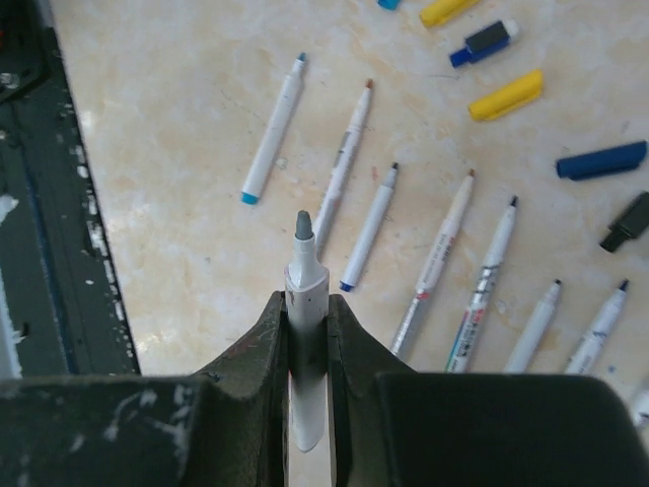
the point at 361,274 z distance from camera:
0.259 m
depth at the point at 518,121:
0.234 m
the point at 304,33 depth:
0.282 m
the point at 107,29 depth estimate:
0.342 m
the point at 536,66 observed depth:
0.233 m
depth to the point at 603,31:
0.223 m
